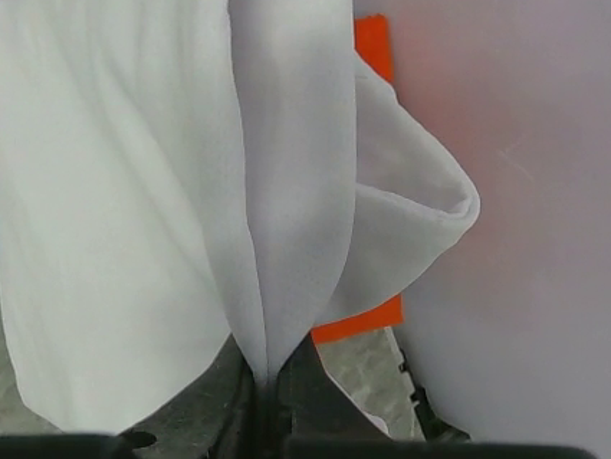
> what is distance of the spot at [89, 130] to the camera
approximately 209 millimetres
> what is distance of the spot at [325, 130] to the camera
approximately 137 millimetres
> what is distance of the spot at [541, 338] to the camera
approximately 354 millimetres
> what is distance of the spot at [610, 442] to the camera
approximately 339 millimetres
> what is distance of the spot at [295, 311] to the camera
approximately 126 millimetres
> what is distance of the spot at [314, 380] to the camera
approximately 99 millimetres
